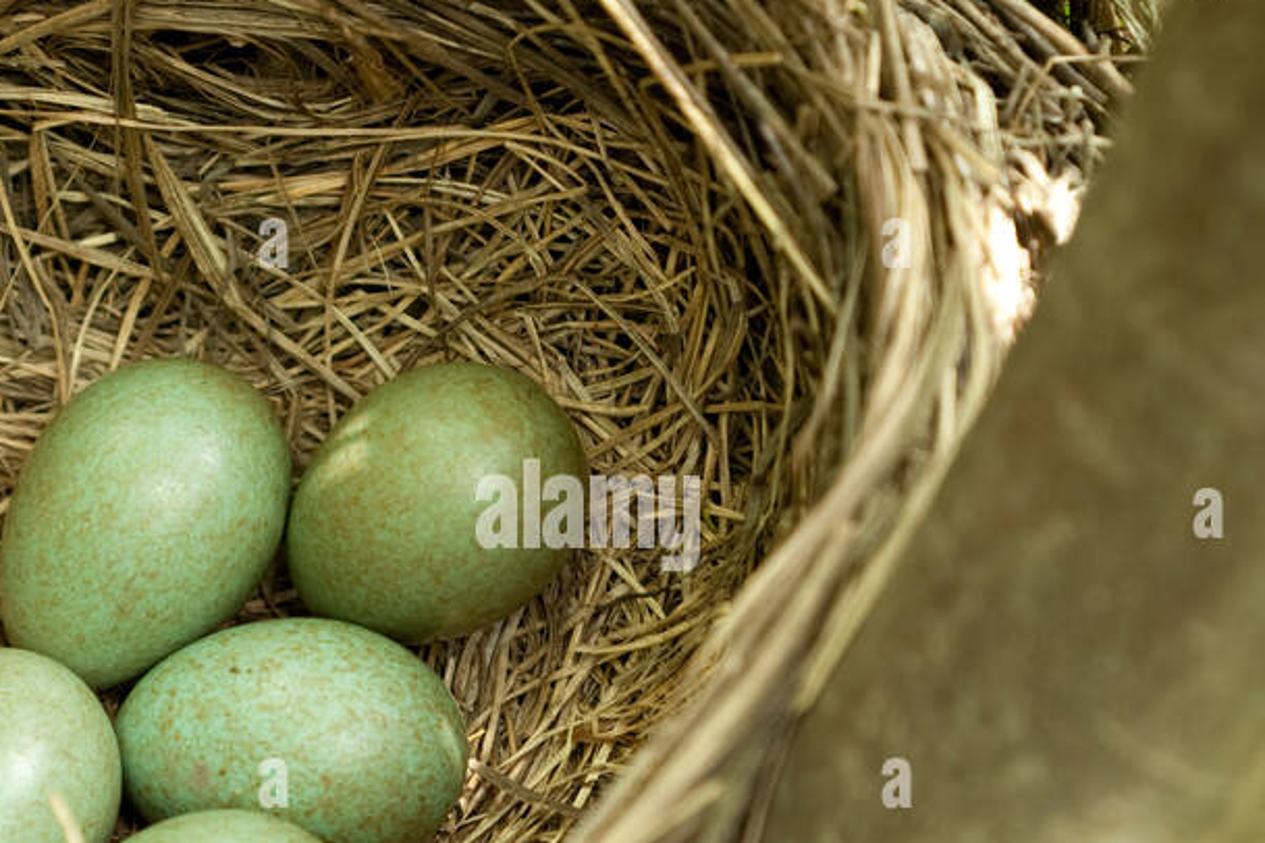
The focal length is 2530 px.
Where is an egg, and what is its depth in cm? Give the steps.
Pixel: (300, 736)
Edges: (119, 713), (464, 758)
Apparent size = sqrt((464 - 119)^2 + (758 - 713)^2) = 348 px
Actual size ≈ 3.2 cm
Depth = focal length * actual size / apparent size = 2530 * 3.2 / 348 = 23.3 cm
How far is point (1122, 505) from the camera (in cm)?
13.8
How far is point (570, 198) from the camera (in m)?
0.239
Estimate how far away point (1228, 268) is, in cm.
13.3
